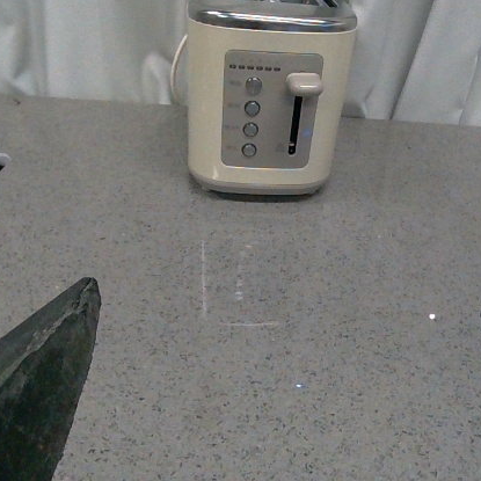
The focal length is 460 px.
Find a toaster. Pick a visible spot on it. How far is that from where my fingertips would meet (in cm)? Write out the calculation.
Where the fingertips would meet: at (291, 293), depth ≈ 10.2 cm
Toaster: at (271, 39), depth ≈ 39.1 cm
Ahead = object depth − fingertip depth = 39.1 − 10.2 = 28.9 cm
Right of the fingertips ≈ 1.3 cm
Down from the fingertips ≈ -16.2 cm
Distance = √(ahead² + right² + down²) = √(28.9² + 1.3² + (-16.2)²) = 33.2 cm
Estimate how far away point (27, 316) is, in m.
0.339
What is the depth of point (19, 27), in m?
0.653
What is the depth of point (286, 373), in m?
0.311
